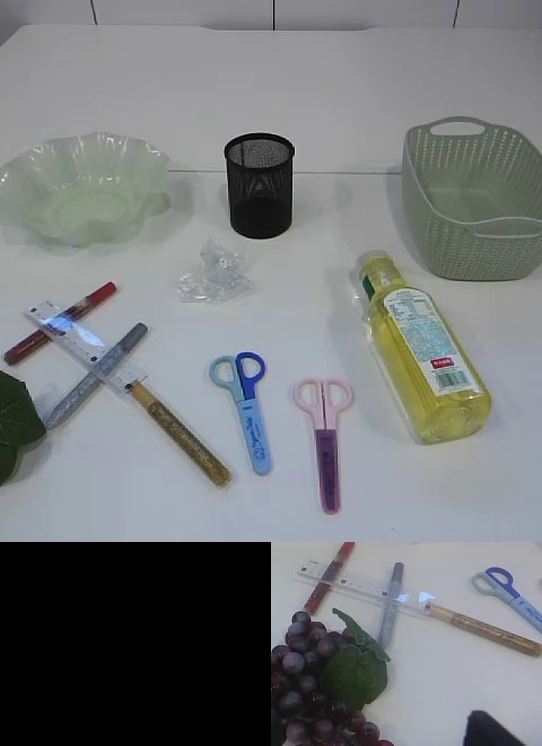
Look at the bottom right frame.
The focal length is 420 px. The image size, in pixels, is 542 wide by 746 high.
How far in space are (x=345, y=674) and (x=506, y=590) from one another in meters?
0.239

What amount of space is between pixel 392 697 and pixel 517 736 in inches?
4.58

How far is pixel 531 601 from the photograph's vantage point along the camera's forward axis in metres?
0.497

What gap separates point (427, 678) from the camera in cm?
41.6

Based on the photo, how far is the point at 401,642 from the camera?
1.440ft

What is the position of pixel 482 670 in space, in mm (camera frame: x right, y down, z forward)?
(75, 27, 430)

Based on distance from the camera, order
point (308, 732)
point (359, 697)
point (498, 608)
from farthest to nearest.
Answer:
1. point (498, 608)
2. point (359, 697)
3. point (308, 732)

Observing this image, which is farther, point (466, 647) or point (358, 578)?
point (358, 578)

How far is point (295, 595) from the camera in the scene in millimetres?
464

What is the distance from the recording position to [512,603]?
485mm

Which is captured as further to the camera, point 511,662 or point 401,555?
point 401,555

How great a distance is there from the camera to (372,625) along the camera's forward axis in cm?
44.8

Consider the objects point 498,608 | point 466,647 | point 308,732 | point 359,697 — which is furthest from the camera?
point 498,608

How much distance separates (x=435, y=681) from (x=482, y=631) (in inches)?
3.17

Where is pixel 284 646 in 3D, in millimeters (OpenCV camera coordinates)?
(-107, 3, 358)

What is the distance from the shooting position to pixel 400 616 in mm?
461

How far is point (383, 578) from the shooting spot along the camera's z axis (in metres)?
0.495

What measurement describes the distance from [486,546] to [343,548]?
0.185 m

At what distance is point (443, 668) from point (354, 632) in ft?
0.344

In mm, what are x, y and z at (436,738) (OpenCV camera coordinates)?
(26, 83, 380)

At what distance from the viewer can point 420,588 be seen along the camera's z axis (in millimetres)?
491

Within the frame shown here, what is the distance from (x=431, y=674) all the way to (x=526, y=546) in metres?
0.246
